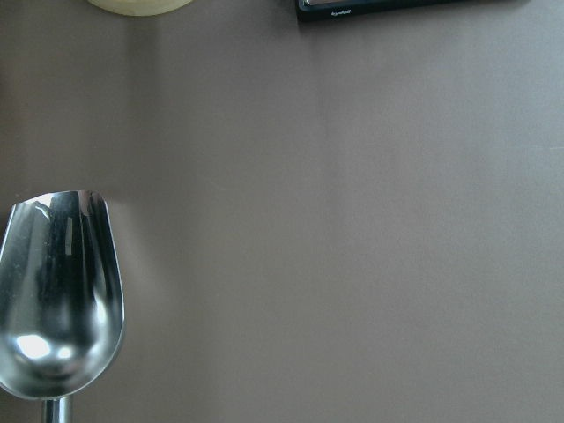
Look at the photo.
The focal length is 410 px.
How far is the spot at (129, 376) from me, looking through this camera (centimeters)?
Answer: 32 cm
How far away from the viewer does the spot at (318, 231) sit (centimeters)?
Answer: 33 cm
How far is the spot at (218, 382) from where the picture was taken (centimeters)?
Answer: 32 cm
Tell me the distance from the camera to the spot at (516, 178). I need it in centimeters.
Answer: 34 cm
